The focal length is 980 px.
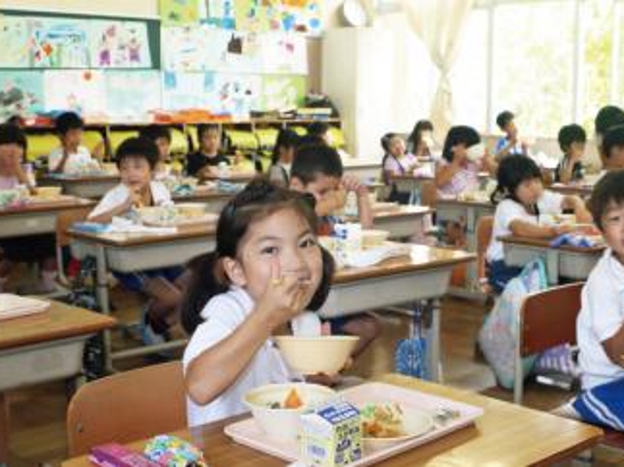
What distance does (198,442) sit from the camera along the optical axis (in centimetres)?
172

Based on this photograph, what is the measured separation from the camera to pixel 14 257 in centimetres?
623

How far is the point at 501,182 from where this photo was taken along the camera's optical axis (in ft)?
16.4

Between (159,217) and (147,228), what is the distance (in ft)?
0.56

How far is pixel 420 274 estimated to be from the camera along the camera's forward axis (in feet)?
12.7

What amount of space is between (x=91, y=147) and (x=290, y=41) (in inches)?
113

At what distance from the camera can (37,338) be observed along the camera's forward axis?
106 inches

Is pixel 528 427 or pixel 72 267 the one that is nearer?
pixel 528 427

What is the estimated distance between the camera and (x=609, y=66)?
9194mm

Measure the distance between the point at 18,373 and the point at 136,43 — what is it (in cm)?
742

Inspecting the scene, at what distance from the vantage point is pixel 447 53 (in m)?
10.6

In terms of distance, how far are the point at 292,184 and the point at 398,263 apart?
812 millimetres

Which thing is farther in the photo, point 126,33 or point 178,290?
point 126,33

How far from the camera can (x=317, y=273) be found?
1998 millimetres

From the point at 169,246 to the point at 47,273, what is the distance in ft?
6.50

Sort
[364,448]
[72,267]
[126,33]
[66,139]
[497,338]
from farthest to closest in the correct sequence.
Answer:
[126,33]
[66,139]
[72,267]
[497,338]
[364,448]

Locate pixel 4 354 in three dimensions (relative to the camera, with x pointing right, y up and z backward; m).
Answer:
(-0.81, -0.32, -2.70)

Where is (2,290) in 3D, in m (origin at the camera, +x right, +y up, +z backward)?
(-1.92, -0.36, -6.40)

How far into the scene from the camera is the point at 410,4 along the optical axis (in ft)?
35.7

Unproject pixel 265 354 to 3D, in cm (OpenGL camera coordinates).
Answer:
(-10, -26, -211)

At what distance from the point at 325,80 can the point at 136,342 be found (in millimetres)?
6644

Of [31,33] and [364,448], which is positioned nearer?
[364,448]

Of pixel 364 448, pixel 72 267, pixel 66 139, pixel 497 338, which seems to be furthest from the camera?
pixel 66 139
